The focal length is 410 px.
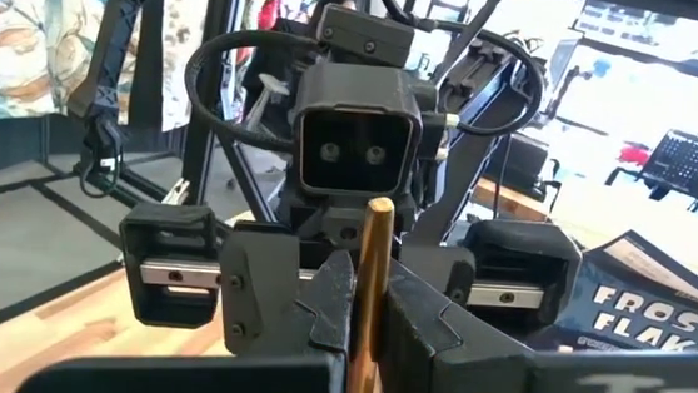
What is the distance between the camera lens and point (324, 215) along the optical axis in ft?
0.56

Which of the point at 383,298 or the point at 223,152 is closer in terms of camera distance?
the point at 383,298

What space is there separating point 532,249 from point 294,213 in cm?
10.3

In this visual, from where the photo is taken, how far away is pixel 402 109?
0.495 ft

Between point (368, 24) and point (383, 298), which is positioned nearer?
point (383, 298)

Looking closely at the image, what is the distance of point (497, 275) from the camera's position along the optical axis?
18.4cm

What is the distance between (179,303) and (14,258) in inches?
64.38

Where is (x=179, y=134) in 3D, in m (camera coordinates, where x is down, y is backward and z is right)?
(-0.374, -2.396, -1.024)

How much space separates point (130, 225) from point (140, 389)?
0.472 ft

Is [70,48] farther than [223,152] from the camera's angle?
Yes

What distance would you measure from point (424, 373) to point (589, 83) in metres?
4.02

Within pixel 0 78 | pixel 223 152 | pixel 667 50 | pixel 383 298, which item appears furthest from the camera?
pixel 667 50

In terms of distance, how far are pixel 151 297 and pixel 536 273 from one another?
0.556ft

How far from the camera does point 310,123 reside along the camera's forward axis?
5.96 inches

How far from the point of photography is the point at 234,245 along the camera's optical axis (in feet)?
0.51

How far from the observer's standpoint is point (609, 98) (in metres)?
3.45

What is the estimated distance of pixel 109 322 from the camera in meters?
0.47

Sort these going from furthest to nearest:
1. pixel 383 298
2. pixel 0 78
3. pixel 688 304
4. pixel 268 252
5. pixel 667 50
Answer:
pixel 667 50 > pixel 0 78 > pixel 688 304 > pixel 268 252 > pixel 383 298

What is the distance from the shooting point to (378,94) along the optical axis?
0.507 ft

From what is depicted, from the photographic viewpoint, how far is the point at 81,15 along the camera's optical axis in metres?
1.83

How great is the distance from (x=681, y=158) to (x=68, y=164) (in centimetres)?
441.0

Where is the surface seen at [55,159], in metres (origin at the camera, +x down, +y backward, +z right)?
(-0.192, -1.996, -1.516)

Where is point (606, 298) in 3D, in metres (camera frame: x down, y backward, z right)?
(0.083, -0.340, 0.209)
